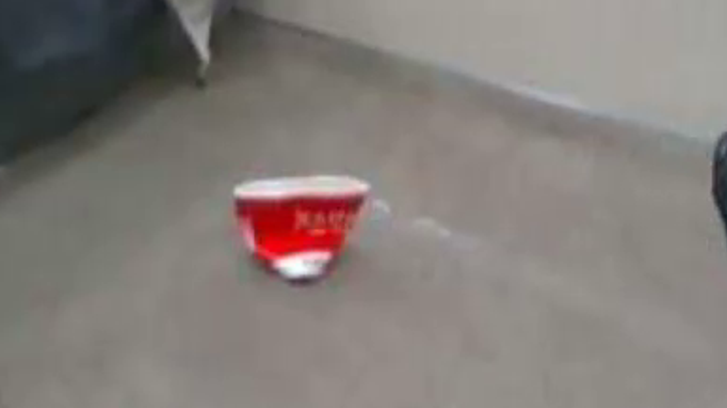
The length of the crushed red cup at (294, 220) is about 0.134 m.
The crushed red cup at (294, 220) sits 1.090 m from the camera.
